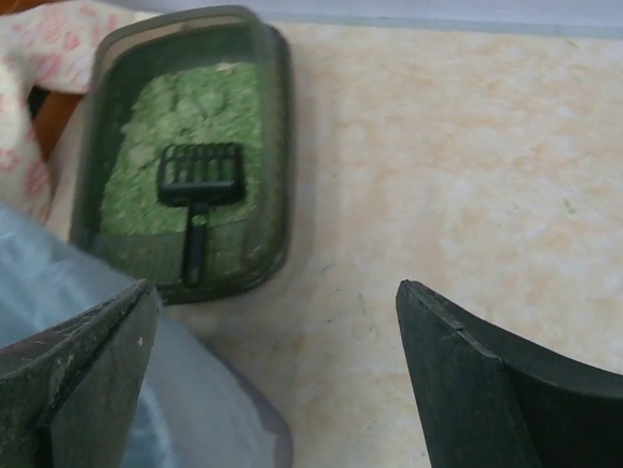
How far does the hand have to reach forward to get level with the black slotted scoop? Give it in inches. 11.8 inches
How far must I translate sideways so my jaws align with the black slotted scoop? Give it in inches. 3.8 inches to the left
